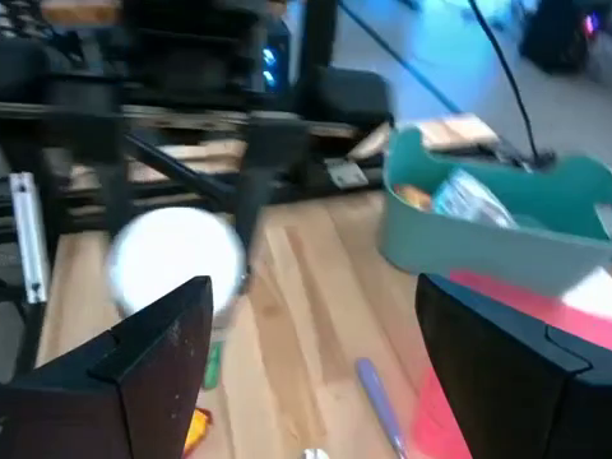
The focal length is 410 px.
<question>Camera distance of point (128, 139)?</question>
<answer>16.4 cm, roughly.</answer>
<question>how far between point (427, 425) and point (407, 26)</question>
<answer>Straight line: 405.9 cm.</answer>
<question>Which has the larger distance to the camera, point (121, 364) or point (407, 26)?</question>
<answer>Looks like point (407, 26).</answer>
<question>Point (427, 425) nearer to the lens than point (596, 26)?</question>
<answer>yes</answer>
<question>Could you estimate how far point (463, 333) is from the camera?</question>
<answer>Somewhere near 8.6 cm.</answer>
